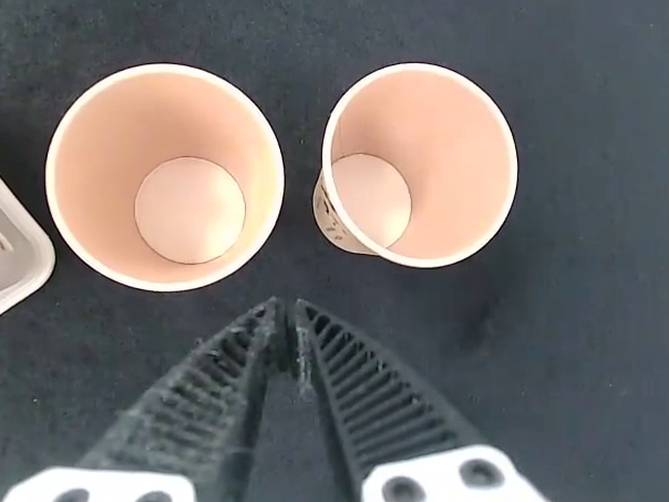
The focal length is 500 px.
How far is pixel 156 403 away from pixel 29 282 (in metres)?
0.168

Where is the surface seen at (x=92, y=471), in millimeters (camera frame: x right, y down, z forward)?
(-37, 34, 78)

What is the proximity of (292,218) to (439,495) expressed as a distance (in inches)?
7.49

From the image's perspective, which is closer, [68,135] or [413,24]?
[68,135]

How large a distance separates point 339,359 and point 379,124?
0.139m

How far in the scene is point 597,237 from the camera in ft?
0.948

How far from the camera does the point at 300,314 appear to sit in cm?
12.8

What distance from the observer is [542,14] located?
0.284 m

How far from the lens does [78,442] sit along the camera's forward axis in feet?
0.760

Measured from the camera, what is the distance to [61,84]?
236 millimetres

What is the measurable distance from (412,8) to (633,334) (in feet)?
0.721

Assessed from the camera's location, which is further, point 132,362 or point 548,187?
point 548,187

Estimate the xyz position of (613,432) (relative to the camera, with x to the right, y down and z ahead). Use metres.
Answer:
(0.157, 0.103, 0.289)

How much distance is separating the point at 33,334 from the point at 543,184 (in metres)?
0.270

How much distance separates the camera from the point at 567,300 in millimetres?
284

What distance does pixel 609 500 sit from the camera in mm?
288

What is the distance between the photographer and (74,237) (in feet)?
0.514

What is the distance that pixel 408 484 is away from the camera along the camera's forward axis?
78mm

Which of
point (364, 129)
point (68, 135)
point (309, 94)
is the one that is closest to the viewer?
point (68, 135)

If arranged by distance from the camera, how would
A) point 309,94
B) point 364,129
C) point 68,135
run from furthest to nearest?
point 309,94 > point 364,129 > point 68,135

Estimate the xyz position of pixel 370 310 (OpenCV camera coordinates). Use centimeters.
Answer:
(1.9, 3.1, 26.2)

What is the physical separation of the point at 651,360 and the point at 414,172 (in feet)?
0.593

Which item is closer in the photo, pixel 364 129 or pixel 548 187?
pixel 364 129
